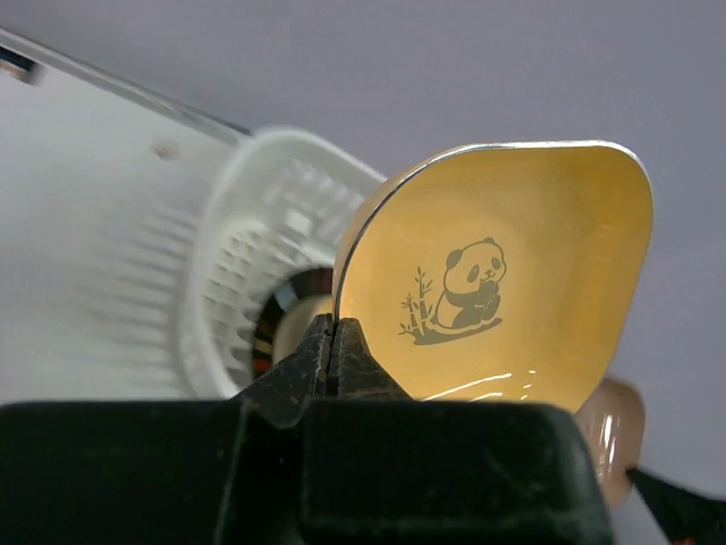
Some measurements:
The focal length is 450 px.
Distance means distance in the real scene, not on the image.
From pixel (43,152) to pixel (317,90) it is 322 mm.
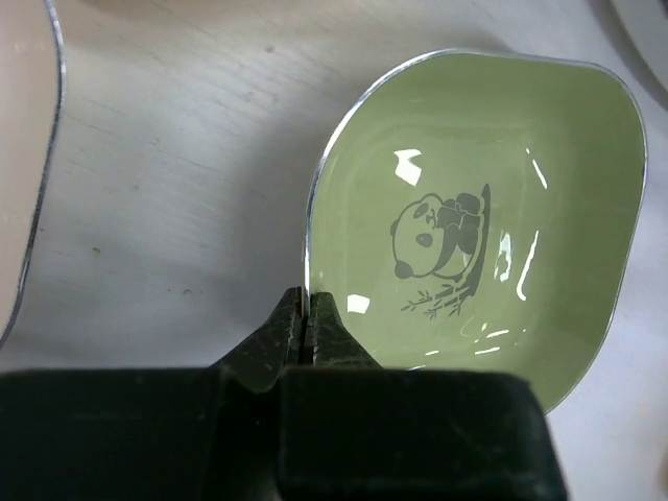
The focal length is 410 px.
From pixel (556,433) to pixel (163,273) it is 249 mm.
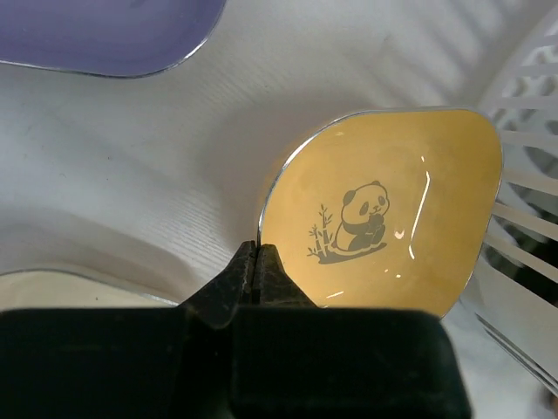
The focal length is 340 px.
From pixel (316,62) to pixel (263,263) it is 135 mm.
